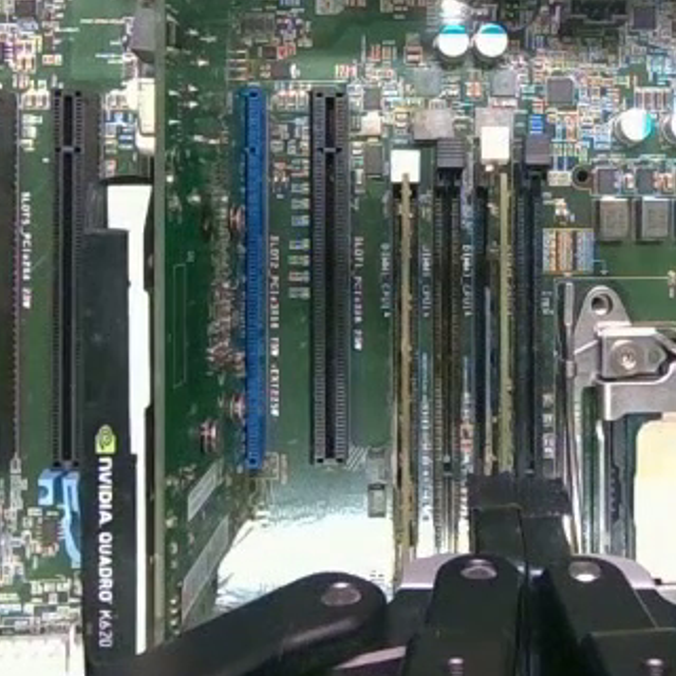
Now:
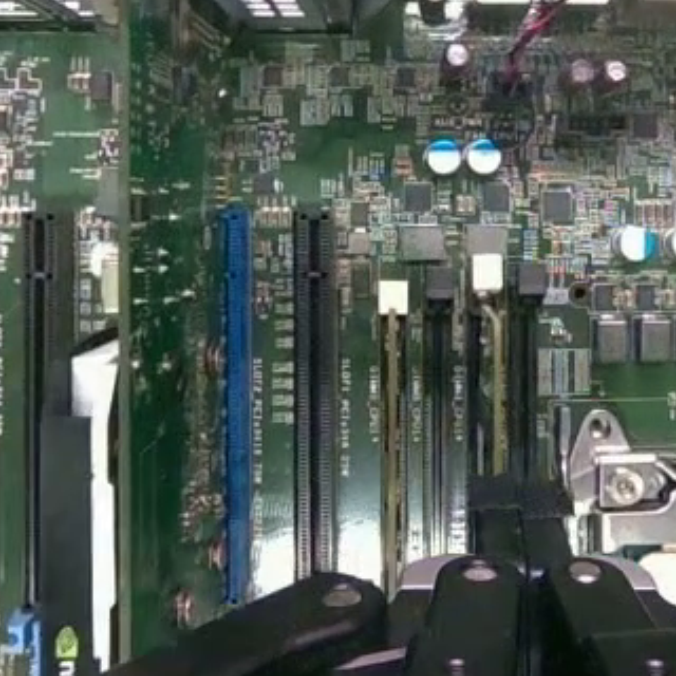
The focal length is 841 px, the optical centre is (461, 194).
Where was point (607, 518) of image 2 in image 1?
[609, 388]
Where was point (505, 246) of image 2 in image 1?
[512, 128]
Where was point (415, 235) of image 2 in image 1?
[425, 116]
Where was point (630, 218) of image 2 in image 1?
[630, 104]
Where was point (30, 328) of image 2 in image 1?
[59, 200]
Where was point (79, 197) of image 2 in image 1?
[104, 81]
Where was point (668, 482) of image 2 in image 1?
[667, 355]
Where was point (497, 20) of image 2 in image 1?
out of view
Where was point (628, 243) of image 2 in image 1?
[628, 125]
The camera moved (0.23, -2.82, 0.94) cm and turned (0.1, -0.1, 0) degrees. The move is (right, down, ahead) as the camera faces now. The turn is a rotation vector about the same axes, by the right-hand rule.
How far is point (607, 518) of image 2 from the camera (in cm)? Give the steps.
Match in image 1: (609, 388)
Lens distortion: small
With the camera's turn undone = (609, 388) rotated by (-0.1, 0.1, 0) degrees = (611, 390)
Parallax in y = 390 - 518 = -128 px
Pixels from centre = 390 - 194 = 196 px
Depth = (focal length × move down - pixels from centre × move ahead) / parallax = (841 × (-2.82) - 196 × 0.94) / (-128) = (-2371.62 - 184.24) / (-128) = -2555.86 / (-128) = 20.0 cm
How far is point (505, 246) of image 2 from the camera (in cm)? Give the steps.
Match in image 1: (512, 128)
Lens distortion: small
With the camera's turn undone = (512, 128) rotated by (-0.1, 0.1, 0) degrees = (513, 129)
Parallax in y = 129 - 246 = -117 px
Pixels from centre = 129 - 194 = -65 px
Depth = (focal length × move down - pixels from centre × move ahead) / parallax = (841 × (-2.82) - (-65) × 0.94) / (-117) = (-2371.62 - (-61.1)) / (-117) = -2310.52 / (-117) = 19.7 cm
